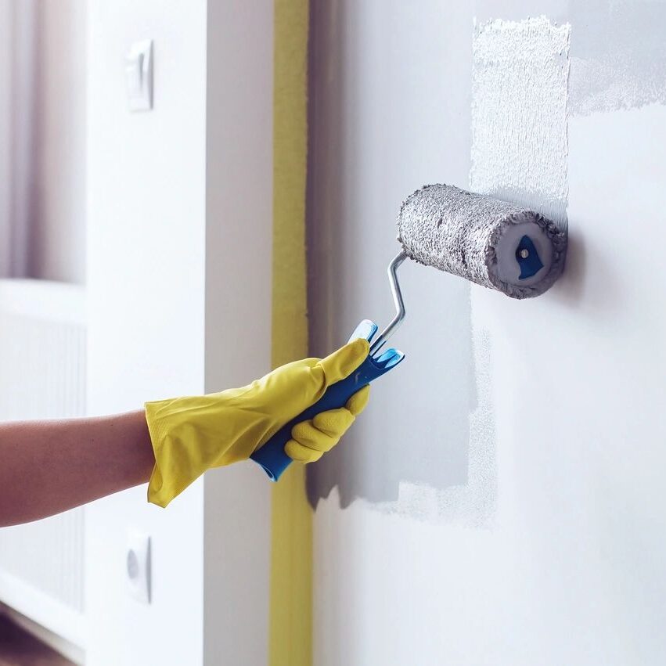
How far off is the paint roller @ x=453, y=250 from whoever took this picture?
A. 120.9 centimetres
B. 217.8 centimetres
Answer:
A
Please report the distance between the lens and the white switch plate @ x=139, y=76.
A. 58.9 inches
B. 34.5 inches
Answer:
A
